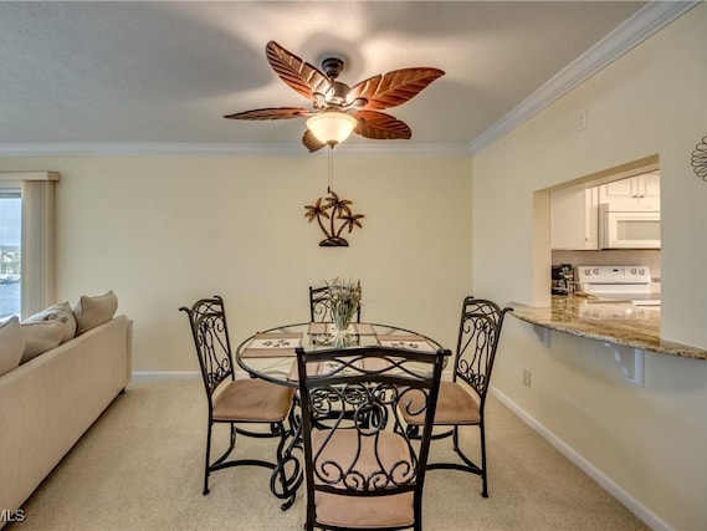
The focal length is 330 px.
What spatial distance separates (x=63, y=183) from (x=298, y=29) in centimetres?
324

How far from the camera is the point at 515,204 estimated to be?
289cm

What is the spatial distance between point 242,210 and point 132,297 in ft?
4.90

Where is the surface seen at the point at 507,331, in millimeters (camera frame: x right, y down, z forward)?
(1361, 586, 3058)

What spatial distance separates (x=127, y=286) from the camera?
343 cm

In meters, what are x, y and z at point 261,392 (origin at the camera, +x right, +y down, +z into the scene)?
(-0.57, 0.77, 2.01)

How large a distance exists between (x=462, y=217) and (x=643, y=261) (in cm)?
214

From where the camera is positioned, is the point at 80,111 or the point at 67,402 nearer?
the point at 67,402

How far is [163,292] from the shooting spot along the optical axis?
11.4 feet

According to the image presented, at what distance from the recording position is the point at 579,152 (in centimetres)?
218

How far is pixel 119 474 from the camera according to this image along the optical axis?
1979 mm

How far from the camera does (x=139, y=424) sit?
2546 mm

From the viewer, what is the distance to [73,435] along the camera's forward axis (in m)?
2.07

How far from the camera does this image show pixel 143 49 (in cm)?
183

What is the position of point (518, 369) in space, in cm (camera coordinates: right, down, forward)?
(138, 88, 290)

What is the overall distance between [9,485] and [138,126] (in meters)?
2.71

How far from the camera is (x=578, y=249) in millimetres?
3320

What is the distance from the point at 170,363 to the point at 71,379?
4.87 feet

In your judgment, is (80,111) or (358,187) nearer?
(80,111)

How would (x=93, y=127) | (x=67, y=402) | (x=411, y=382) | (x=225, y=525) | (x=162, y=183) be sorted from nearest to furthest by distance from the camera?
(x=411, y=382), (x=225, y=525), (x=67, y=402), (x=93, y=127), (x=162, y=183)

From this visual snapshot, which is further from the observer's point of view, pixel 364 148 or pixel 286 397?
pixel 364 148

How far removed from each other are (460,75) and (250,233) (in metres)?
2.40

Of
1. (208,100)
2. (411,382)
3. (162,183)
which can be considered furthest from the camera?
(162,183)
